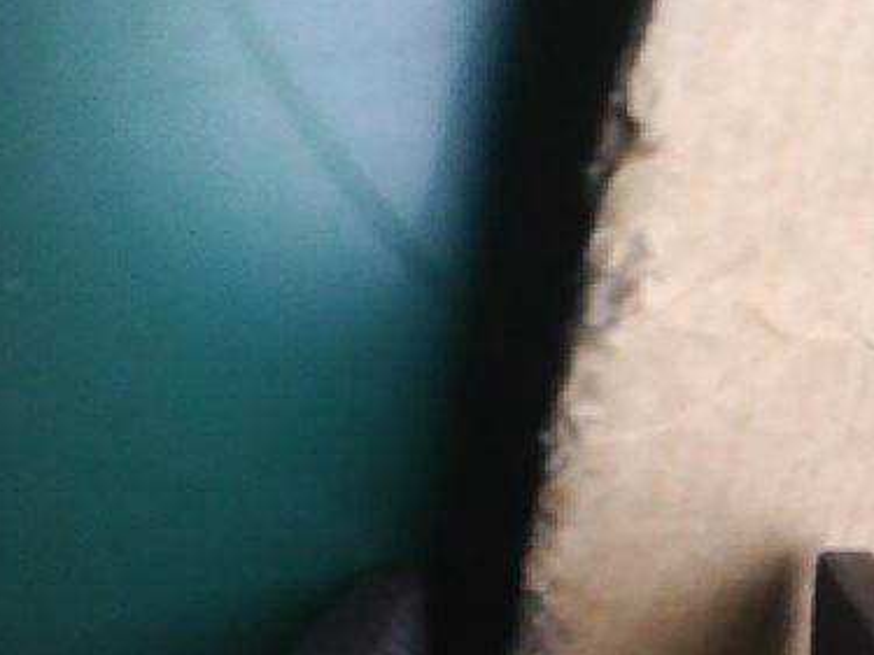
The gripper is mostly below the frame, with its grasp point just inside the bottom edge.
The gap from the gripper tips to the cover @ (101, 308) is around 60 mm.
